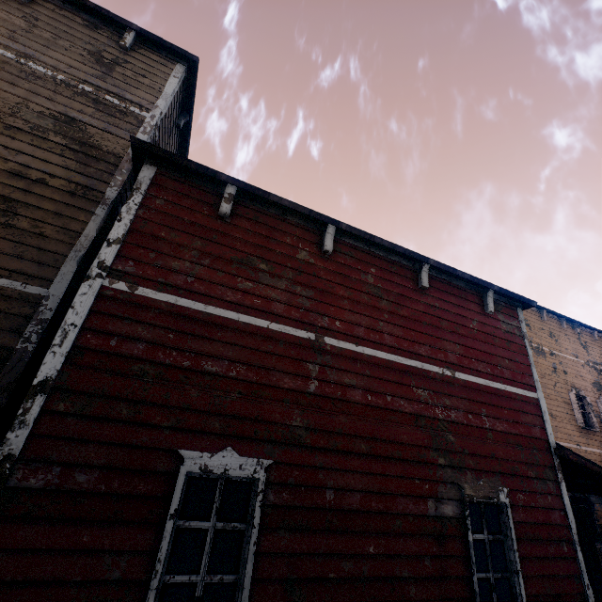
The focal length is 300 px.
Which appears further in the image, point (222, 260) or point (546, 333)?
point (546, 333)

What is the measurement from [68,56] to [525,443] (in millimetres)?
11068

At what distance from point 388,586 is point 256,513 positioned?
1.89 m

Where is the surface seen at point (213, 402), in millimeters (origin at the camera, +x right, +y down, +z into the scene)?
(-1029, 1196, 3561)

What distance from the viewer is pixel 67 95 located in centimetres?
538

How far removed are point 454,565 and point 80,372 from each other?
17.1 ft

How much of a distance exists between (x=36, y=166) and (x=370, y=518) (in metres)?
6.99

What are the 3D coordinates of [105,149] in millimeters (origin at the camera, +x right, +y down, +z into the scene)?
(-3419, -2661, 5273)

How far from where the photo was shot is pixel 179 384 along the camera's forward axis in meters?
3.50

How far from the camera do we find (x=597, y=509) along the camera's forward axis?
11.1 m

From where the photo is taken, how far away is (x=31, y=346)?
3.80 metres

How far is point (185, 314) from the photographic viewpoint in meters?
3.82

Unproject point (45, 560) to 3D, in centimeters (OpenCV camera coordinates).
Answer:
(-218, 221, 257)

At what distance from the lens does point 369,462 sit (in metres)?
4.06

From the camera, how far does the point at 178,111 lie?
7.51 meters

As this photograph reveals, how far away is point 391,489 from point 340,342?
2.06 metres

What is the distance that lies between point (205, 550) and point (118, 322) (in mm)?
2597

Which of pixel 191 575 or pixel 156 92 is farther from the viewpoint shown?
pixel 156 92

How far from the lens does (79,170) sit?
4934 millimetres

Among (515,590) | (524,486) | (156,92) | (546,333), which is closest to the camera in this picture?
(515,590)

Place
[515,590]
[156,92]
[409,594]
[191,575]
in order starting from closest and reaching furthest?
[191,575] → [409,594] → [515,590] → [156,92]

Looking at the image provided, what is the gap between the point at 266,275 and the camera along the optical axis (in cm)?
455

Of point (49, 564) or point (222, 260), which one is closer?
point (49, 564)
